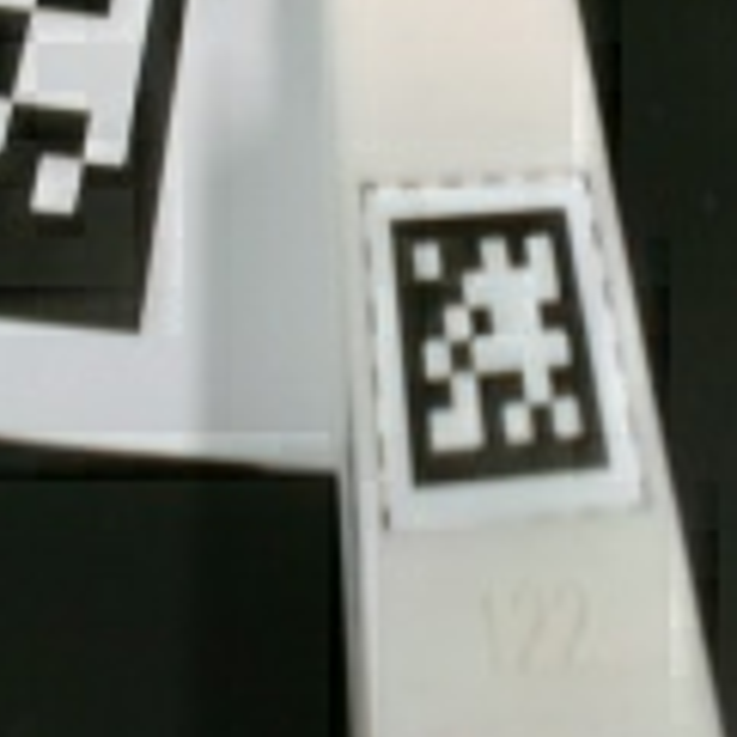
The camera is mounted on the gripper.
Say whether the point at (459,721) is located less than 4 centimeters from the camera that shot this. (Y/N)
N

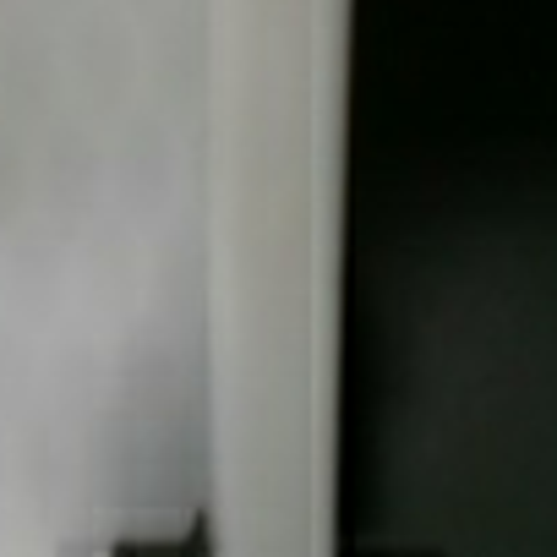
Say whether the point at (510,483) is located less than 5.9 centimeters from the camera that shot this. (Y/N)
N

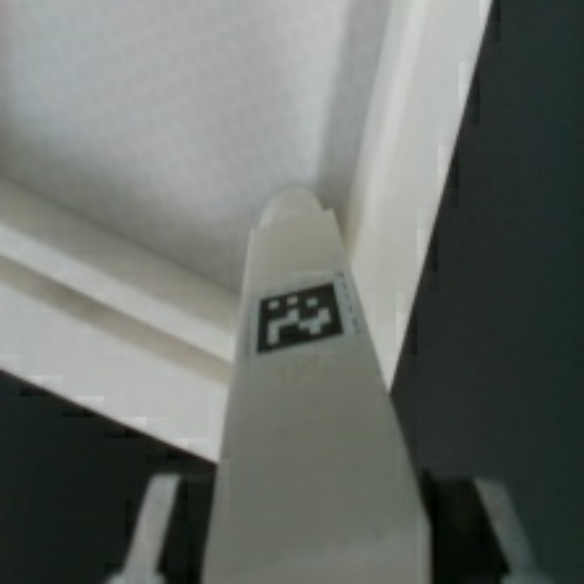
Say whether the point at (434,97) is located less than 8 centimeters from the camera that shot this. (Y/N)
N

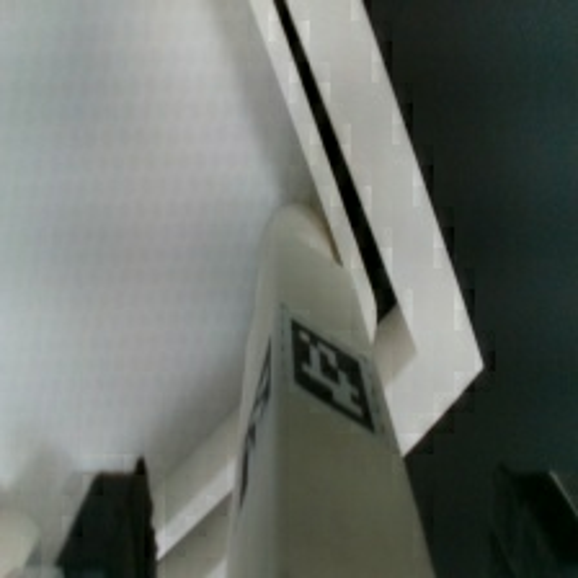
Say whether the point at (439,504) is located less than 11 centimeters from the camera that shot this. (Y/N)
N

